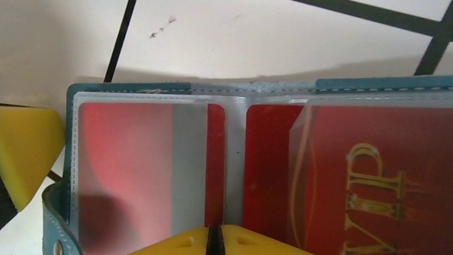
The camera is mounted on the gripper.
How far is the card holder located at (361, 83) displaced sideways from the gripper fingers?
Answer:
It comes to 35 mm to the right.
